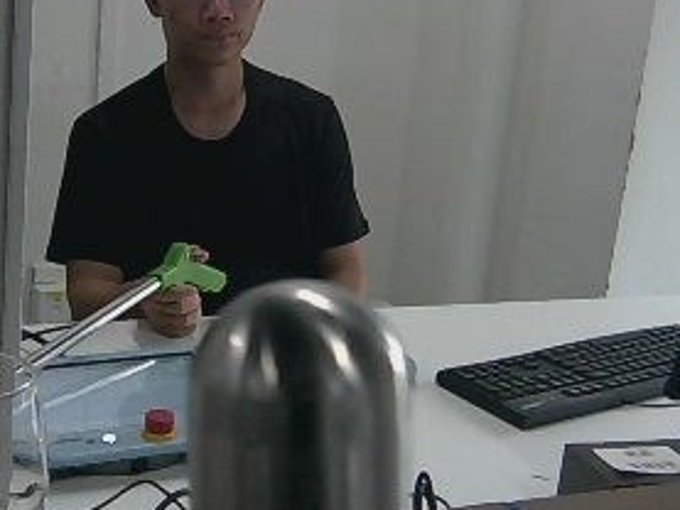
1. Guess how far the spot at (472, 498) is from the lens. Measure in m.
1.1 m
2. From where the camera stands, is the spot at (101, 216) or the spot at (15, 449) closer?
The spot at (15, 449)
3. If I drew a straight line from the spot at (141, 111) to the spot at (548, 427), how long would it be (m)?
0.8 m
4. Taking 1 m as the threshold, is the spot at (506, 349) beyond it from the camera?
Yep
